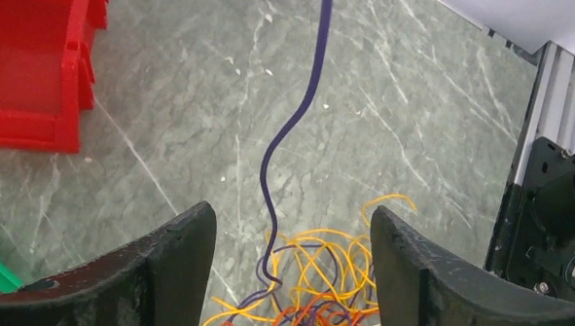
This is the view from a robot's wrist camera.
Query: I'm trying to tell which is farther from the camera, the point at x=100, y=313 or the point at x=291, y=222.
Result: the point at x=291, y=222
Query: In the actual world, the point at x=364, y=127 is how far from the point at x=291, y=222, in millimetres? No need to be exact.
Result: 134mm
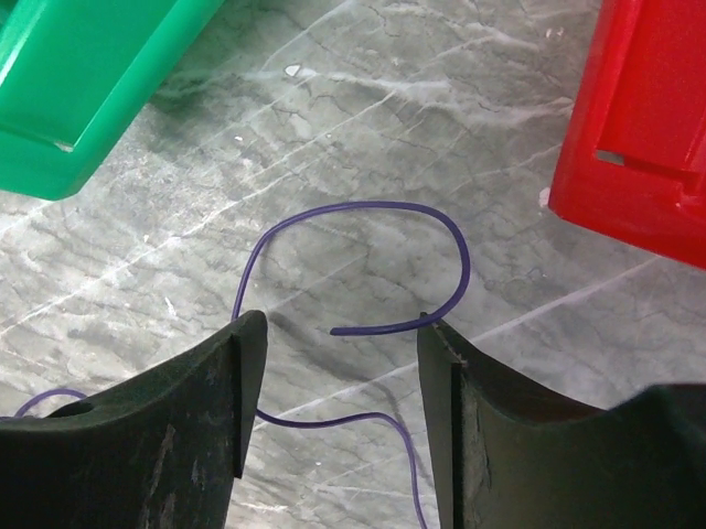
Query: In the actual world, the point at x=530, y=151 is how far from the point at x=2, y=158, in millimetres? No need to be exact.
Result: 127mm
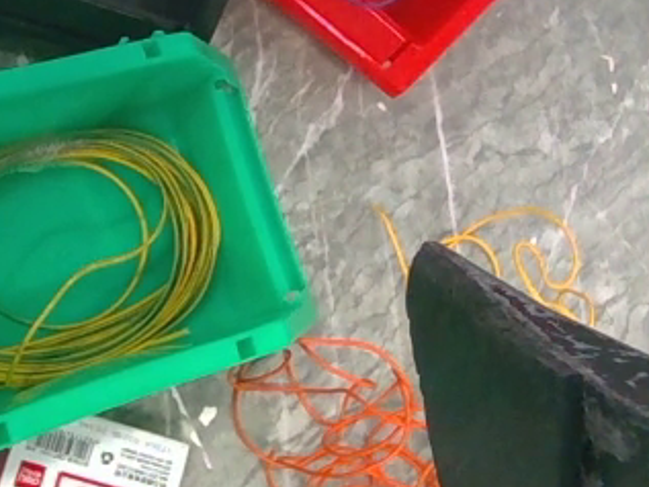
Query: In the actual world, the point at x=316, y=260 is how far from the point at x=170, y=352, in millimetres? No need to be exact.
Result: 131mm
